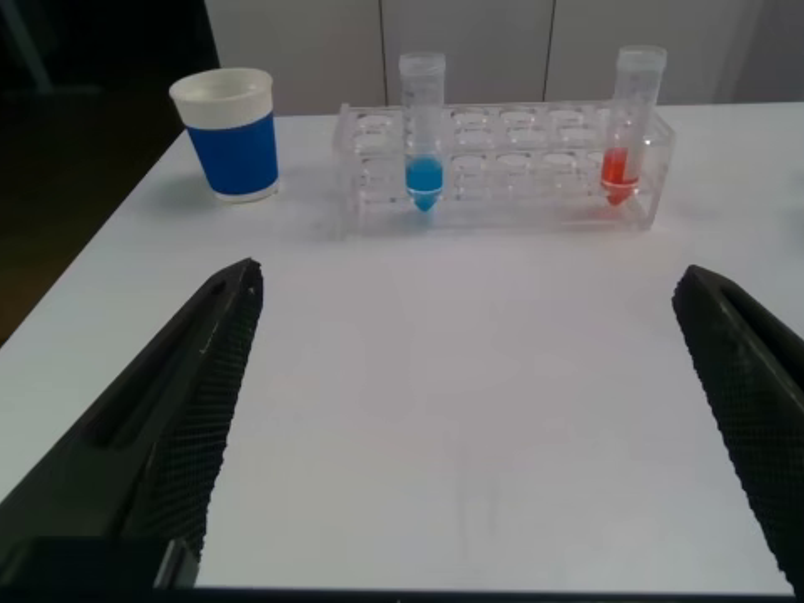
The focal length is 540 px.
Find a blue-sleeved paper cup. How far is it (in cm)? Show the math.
Pixel: (243, 141)
Endpoints: (219, 69), (228, 199)
Apparent size = sqrt((228 - 219)^2 + (199 - 69)^2) = 130 px
Real size: about 10.7 cm
Distance from the camera = focal length * real size / apparent size = 540 * 10.7 / 130 = 44.4 cm
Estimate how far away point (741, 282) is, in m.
0.362
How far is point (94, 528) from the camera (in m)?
0.062
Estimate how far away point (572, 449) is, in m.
0.266
